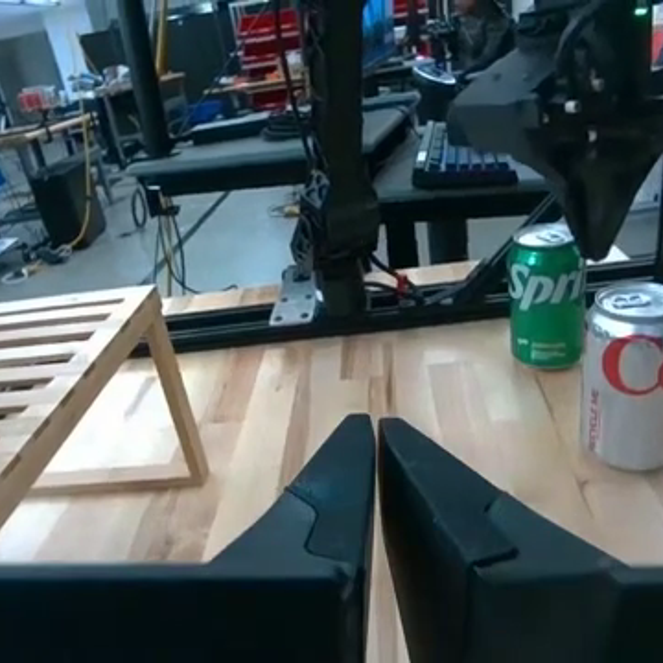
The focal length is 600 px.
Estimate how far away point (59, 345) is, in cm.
35.6
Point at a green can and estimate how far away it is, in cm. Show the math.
Location: (546, 266)
Edge pixels: (546, 225), (546, 367)
Span in the image = 367 - 225 = 142 px
Physical span ≈ 12.7 cm
Distance from the camera = focal length * physical span / span in the image = 600 * 12.7 / 142 = 53.7 cm
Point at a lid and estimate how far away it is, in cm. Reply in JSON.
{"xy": [632, 301], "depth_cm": 39.2}
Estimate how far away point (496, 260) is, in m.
0.636
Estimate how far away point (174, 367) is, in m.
0.449
